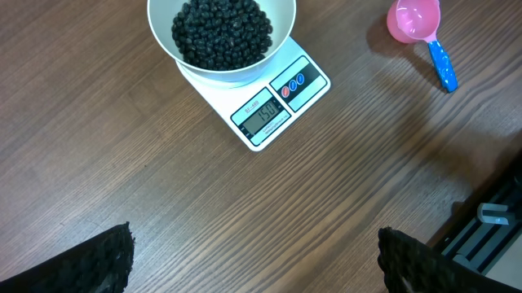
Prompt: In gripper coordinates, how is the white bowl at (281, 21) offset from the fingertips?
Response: right 0.02 m; up 0.07 m; forward 0.30 m

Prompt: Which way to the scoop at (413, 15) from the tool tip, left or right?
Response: right

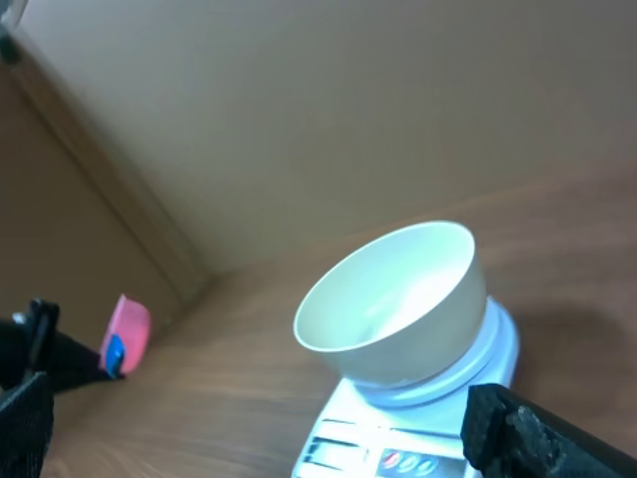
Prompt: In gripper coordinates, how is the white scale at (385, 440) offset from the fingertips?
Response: right 0.09 m; down 0.21 m; forward 0.17 m

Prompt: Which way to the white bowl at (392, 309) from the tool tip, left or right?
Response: right

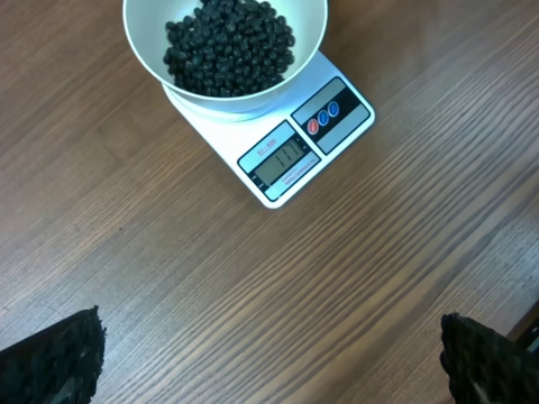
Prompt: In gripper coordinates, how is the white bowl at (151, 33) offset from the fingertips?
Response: left 0.12 m; up 0.07 m; forward 0.29 m

